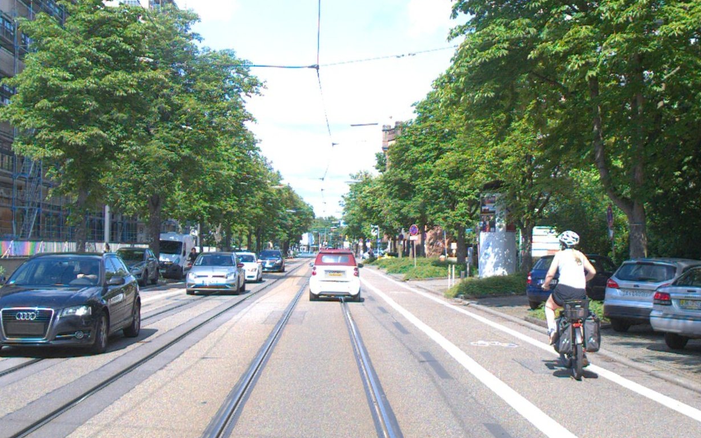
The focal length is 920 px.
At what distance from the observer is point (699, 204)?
97.1 feet

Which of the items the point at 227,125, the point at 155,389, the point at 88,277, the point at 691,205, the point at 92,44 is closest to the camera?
the point at 155,389

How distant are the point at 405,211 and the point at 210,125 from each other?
36.0 meters

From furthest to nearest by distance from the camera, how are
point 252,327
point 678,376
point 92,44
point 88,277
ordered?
point 92,44 > point 252,327 > point 88,277 > point 678,376

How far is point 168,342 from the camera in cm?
1527

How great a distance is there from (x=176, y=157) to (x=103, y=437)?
122 ft

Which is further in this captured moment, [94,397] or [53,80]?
[53,80]

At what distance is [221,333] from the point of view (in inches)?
660

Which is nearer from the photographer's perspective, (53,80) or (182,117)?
(53,80)

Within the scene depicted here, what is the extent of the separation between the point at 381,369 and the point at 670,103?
18.0 metres

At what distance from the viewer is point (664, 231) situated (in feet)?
101

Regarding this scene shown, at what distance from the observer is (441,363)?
1281 centimetres

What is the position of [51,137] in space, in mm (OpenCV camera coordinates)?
(-9922, -2589, 30599)

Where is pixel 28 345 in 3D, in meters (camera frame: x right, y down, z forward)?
(-4.48, 1.68, 12.73)

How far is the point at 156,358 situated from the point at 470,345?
539 cm

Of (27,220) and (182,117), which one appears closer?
(182,117)

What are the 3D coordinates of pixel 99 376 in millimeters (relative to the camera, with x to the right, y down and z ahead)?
(-3016, 1808, 10999)

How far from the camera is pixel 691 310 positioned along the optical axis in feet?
48.7

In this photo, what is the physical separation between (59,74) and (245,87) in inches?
588

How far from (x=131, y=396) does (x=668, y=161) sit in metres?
21.4

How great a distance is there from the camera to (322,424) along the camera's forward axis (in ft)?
26.8

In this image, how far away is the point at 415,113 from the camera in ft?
185

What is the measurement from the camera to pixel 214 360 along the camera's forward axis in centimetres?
1261
